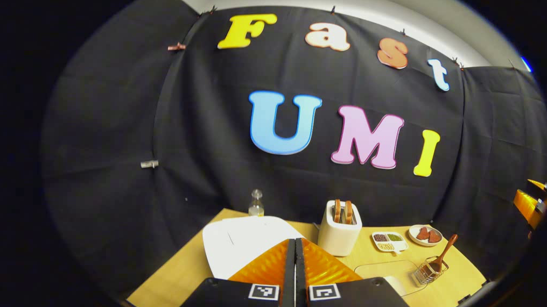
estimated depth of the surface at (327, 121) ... 74 centimetres
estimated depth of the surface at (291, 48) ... 71 centimetres
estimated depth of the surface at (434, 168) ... 69 centimetres
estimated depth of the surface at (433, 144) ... 66 centimetres
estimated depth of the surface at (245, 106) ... 76 centimetres
